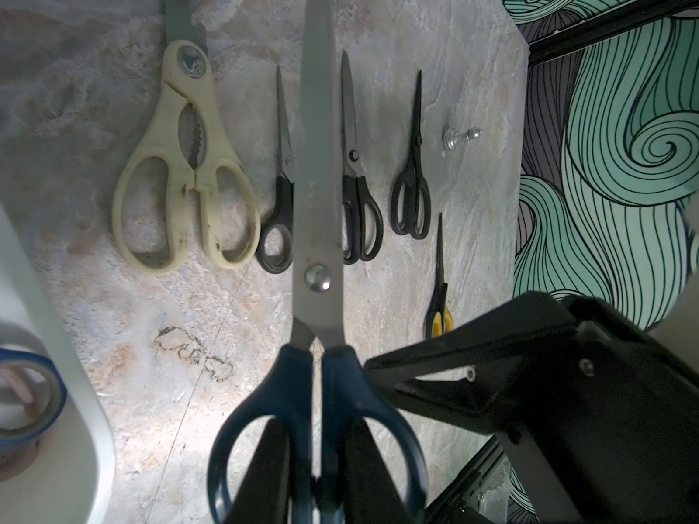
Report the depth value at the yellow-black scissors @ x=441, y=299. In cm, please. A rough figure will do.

~40 centimeters

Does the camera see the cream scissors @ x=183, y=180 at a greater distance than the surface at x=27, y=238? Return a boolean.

true

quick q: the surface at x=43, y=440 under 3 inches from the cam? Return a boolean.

false

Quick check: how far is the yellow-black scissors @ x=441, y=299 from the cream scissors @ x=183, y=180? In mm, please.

~335 millimeters

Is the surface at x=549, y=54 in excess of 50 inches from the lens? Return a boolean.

false

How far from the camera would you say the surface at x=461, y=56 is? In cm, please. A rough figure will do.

~43 centimeters

